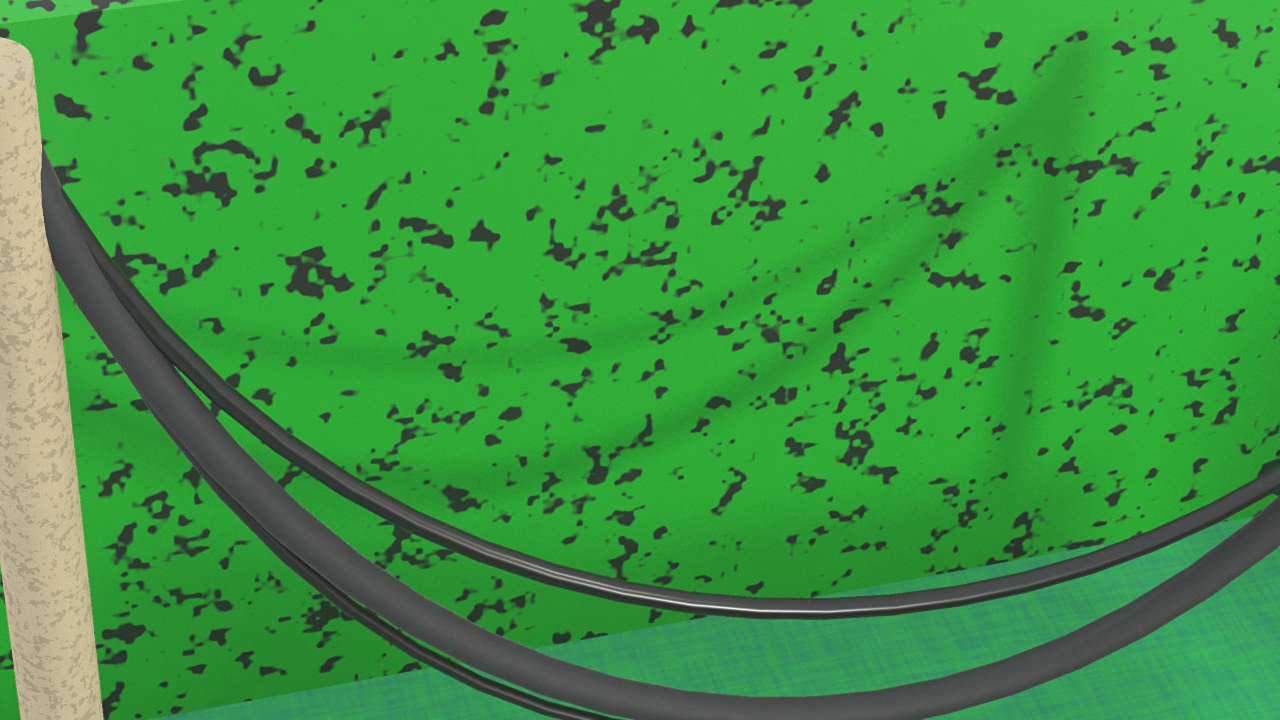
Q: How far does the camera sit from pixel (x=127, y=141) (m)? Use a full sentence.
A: Relative to the camera, pixel (x=127, y=141) sits at a depth of 1.00 m.
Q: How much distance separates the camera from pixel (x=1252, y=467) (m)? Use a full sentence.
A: Along the camera's viewing axis, pixel (x=1252, y=467) is 1.27 m out.
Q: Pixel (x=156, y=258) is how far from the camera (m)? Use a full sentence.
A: Seen from the camera, pixel (x=156, y=258) lies at a depth of 1.04 m.
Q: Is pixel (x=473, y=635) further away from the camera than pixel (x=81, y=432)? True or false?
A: False
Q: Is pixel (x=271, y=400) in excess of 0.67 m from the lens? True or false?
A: True
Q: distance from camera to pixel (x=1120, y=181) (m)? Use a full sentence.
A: In this image, the depth of pixel (x=1120, y=181) is roughly 1.14 m.
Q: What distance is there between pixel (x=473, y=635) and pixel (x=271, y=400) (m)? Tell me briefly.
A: Straight-line distance, pixel (x=473, y=635) to pixel (x=271, y=400): 0.19 m.
